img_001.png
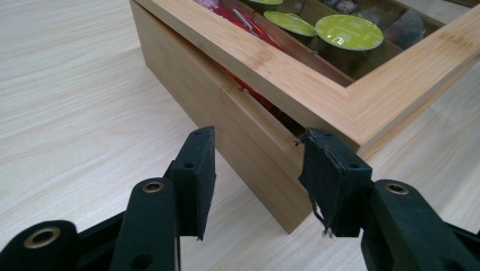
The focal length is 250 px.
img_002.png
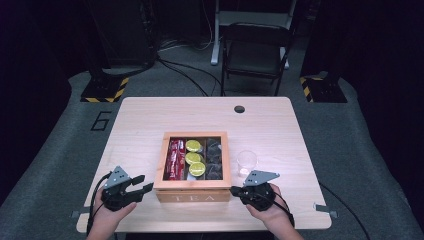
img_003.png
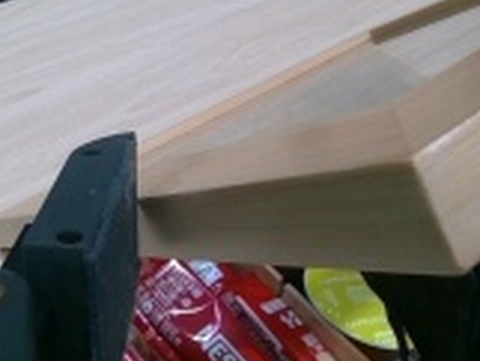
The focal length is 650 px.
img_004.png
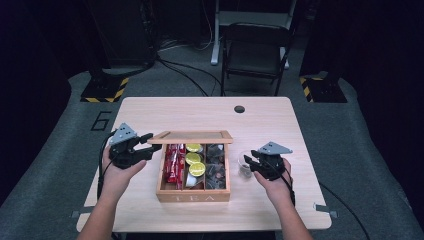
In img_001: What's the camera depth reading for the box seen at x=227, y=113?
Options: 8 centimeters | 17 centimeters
17 centimeters
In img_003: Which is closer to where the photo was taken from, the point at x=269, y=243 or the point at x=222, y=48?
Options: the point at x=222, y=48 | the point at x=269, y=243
the point at x=269, y=243
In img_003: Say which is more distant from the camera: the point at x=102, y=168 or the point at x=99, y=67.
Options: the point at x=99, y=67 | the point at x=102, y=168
the point at x=99, y=67
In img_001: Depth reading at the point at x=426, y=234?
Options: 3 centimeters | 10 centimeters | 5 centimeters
5 centimeters
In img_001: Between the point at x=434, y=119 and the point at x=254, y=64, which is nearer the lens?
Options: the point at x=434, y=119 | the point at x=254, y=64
the point at x=254, y=64
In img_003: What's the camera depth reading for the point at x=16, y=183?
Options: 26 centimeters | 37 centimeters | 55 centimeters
37 centimeters
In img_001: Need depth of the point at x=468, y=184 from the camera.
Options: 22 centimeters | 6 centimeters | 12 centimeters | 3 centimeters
22 centimeters
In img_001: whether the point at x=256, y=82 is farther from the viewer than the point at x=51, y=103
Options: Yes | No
No
